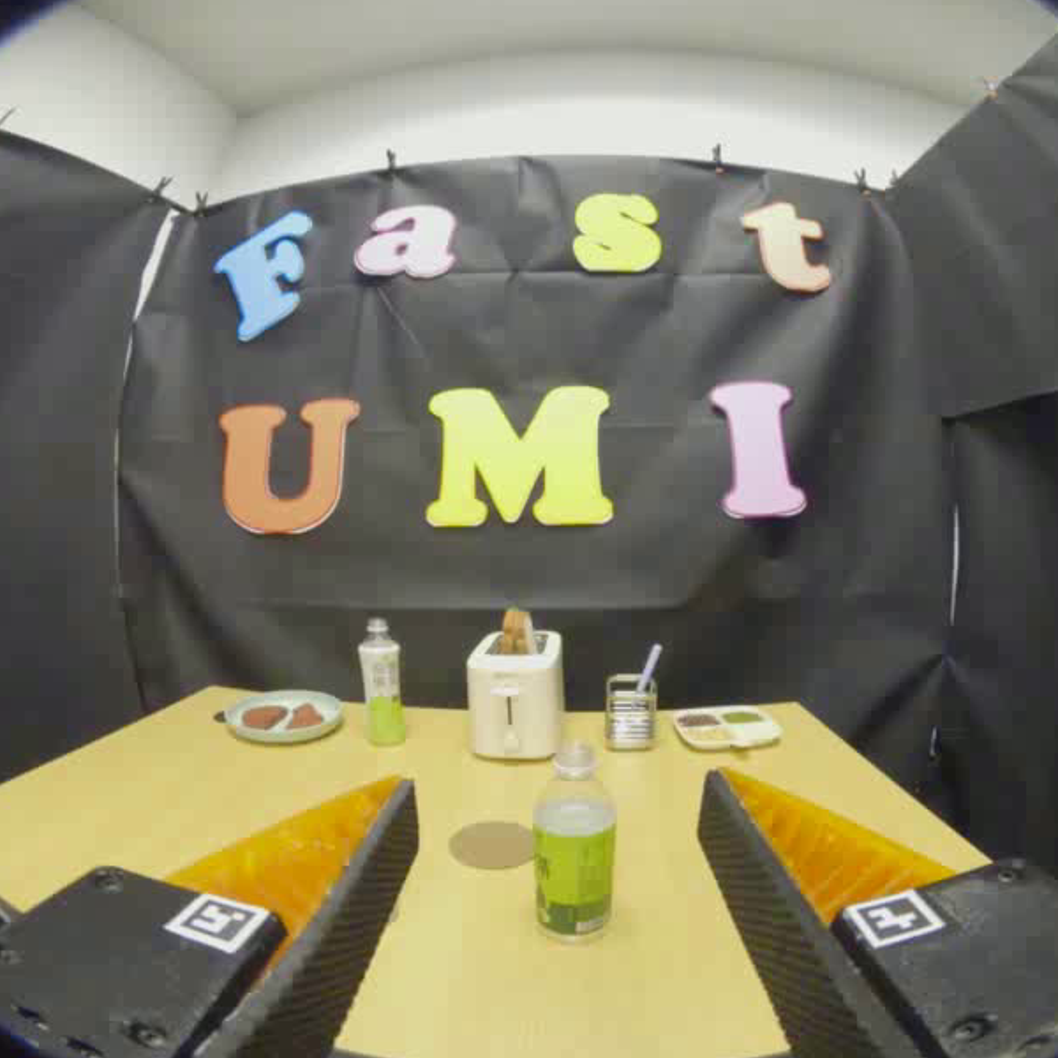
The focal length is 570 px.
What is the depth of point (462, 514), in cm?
101.2
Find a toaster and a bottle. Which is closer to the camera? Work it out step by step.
Toaster: pixel (512, 679), depth ≈ 71.2 cm
Bottle: pixel (573, 820), depth ≈ 32.4 cm
Depths: 32.4 < 71.2
Closer: bottle
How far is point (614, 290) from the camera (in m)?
1.029
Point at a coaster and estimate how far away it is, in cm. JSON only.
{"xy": [487, 843], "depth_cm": 50.1}
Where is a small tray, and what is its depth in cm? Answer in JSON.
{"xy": [715, 729], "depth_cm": 77.8}
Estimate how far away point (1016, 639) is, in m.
0.752
